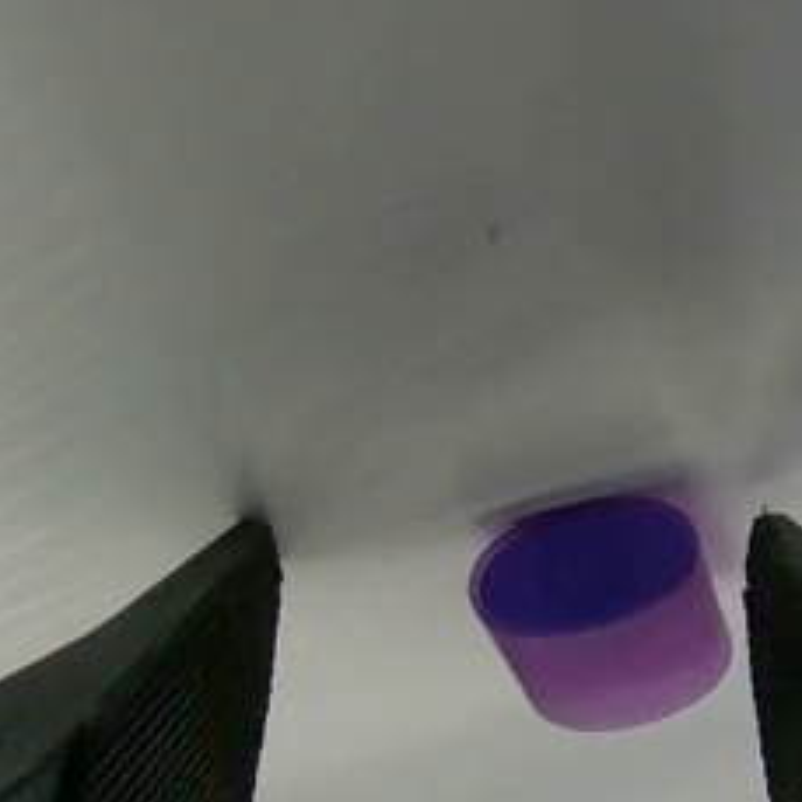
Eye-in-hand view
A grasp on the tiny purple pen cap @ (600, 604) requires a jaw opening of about 2.4 centimetres.
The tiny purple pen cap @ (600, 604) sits 14.5 centimetres from the camera.
